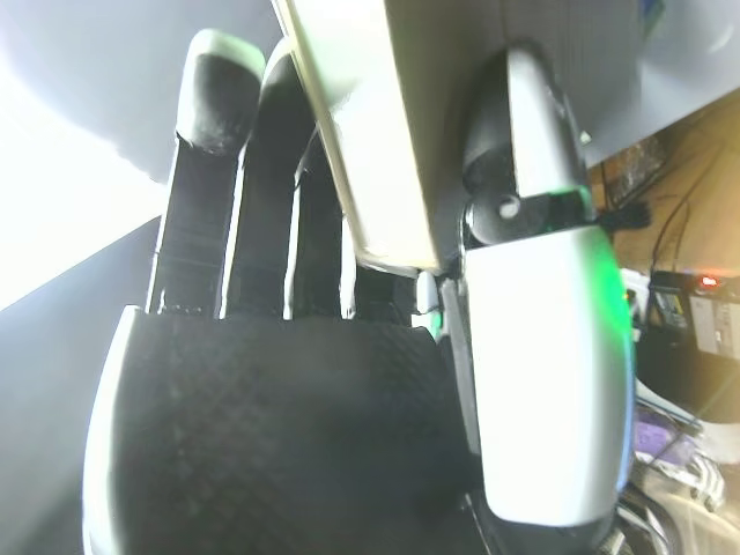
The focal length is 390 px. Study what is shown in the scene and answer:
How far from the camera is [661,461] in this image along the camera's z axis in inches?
38.54

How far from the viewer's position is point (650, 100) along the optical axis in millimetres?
481

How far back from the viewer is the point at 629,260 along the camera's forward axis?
0.843m

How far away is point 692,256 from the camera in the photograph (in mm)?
714

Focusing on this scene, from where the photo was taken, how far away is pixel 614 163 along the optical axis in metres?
0.937

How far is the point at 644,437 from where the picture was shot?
3.226 feet

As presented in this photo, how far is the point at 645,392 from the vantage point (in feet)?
2.988
